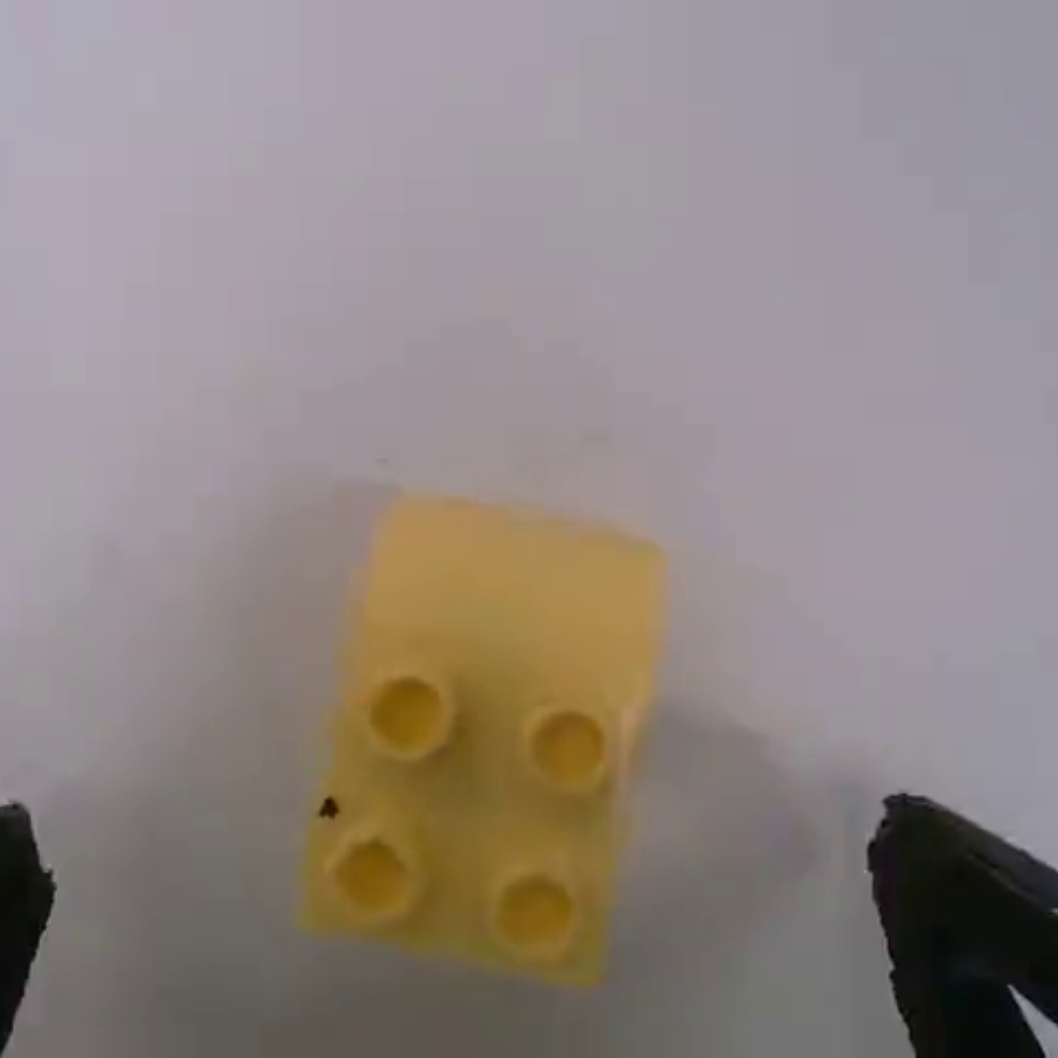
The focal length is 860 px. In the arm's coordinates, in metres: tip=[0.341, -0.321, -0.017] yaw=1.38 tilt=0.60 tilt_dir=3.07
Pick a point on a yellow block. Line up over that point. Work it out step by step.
Yellow block: pixel (481, 741)
Where the gripper would land: (470, 826)
Error right in the picture ≈ 0.003 m
Error up in the picture ≈ 0.013 m
Picture right, in the arm's axes = (cos(yaw), sin(yaw)) = (cos(1.38), sin(1.38)) = (0.190, 0.982)
Picture up, in the arm's axes = (-sin(yaw), cos(yaw)) = (-0.982, 0.190)
Move = error right · picture right + error up · picture up = 0.003 · (0.190, 0.982) + 0.013 · (-0.982, 0.190) = (-0.012, 0.005) m
New position = tip + move = (0.341, -0.321) + (-0.012, 0.005) = (0.329, -0.316) m
Distance to move = √((-0.012)² + 0.005²) = 0.013 m
Lined up to begin with (within 0.02 m)? 0.013 < 0.02, so yes
